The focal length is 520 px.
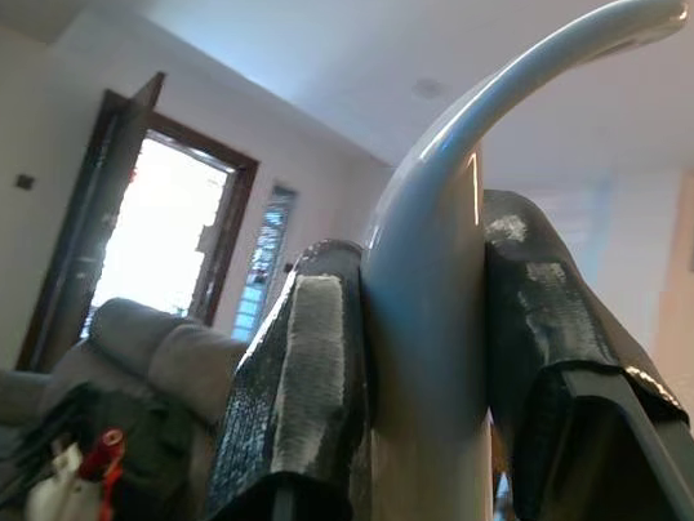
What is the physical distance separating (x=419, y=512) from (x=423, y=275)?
0.040 metres

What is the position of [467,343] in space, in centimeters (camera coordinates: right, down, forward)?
(1.8, 1.2, 7.7)

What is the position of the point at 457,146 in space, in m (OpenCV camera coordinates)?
(0.015, -0.015, 0.070)

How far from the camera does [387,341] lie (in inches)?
3.06

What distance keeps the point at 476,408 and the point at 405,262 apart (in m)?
0.026

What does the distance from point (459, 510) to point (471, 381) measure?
2.4cm

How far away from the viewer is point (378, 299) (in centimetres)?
7.7

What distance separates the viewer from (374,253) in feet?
0.256

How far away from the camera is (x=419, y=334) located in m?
0.076

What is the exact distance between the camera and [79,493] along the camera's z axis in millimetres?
947

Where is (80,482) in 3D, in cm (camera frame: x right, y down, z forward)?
(-47.6, 39.8, 95.2)

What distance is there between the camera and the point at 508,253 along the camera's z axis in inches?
2.99

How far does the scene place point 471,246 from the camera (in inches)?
2.96

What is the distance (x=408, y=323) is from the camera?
0.250ft

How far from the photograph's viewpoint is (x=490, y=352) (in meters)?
0.076
